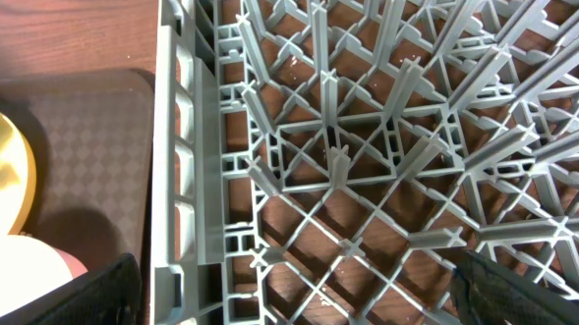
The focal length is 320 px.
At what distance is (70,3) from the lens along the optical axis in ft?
1.213

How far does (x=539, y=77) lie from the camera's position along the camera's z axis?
234 millimetres

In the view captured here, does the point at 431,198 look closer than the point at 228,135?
Yes

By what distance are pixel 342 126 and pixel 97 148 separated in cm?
23.8

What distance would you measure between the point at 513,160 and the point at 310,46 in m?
0.200

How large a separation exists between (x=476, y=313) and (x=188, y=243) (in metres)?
0.171

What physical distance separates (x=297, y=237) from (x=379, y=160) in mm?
94

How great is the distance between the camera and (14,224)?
0.286 metres

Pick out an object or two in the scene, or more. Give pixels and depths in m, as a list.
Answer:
- rack lattice (334, 165): 0.194 m

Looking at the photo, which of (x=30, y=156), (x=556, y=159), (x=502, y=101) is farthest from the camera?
(x=30, y=156)

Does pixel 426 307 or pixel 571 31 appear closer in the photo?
pixel 426 307

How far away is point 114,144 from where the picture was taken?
12.26 inches

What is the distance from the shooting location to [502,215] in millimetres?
240

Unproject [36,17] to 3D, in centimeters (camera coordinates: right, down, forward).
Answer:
(-29.4, -16.9, 37.0)

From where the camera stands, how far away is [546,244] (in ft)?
0.768

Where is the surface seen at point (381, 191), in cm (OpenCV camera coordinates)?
(7.7, 2.4, 26.4)

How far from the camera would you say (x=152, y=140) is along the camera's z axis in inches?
12.14

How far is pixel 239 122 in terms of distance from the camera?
0.982 ft
